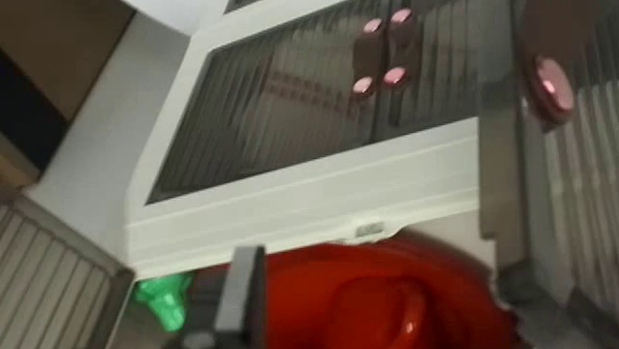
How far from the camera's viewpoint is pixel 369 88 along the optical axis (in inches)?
21.70

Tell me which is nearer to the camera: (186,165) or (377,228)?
(377,228)

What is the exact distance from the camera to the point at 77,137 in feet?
5.193

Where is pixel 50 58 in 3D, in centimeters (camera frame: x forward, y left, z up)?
(162.5, 58.2, 26.0)

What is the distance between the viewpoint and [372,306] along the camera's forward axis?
1.654ft

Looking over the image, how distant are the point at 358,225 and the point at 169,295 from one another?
20.0 centimetres

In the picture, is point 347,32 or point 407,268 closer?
point 407,268

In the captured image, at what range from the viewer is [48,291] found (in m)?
0.492

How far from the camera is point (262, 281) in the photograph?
0.476 ft

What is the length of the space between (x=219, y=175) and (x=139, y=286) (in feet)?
0.352

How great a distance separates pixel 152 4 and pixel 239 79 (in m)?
0.498

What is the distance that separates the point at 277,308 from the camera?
57.9 centimetres

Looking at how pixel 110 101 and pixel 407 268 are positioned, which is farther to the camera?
pixel 110 101

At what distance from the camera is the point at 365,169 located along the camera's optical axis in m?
0.463

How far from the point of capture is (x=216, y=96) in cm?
67.3

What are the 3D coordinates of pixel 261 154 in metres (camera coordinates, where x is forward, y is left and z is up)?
(0.571, 0.039, 0.016)

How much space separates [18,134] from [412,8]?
1.118 metres

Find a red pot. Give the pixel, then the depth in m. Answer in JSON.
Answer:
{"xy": [378, 324], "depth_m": 0.495}
